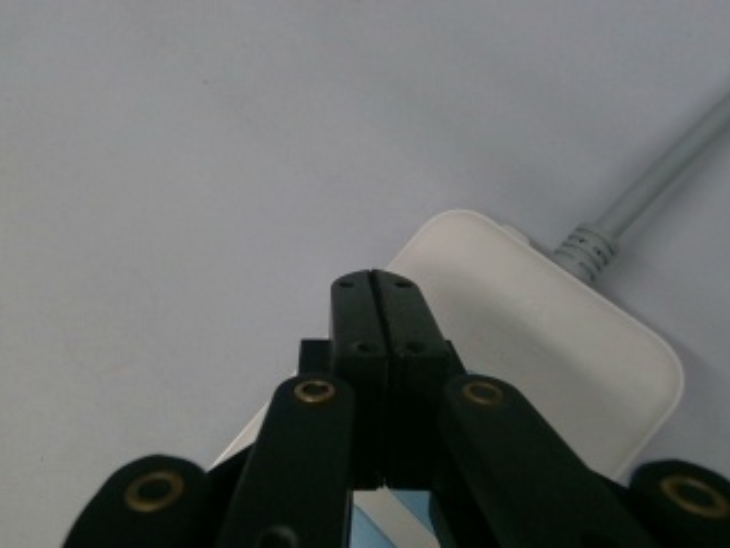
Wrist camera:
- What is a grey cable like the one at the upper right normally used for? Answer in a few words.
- Carrying electrical power or signals
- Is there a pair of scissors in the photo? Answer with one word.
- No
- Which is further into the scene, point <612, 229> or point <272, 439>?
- point <612, 229>
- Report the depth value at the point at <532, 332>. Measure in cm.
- 12.0 cm
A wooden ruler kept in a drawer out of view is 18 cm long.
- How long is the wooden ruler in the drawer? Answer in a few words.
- 18 cm
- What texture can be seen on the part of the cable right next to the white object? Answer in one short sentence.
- It has raised ridges with gaps between them.
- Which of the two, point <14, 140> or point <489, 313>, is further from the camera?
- point <14, 140>
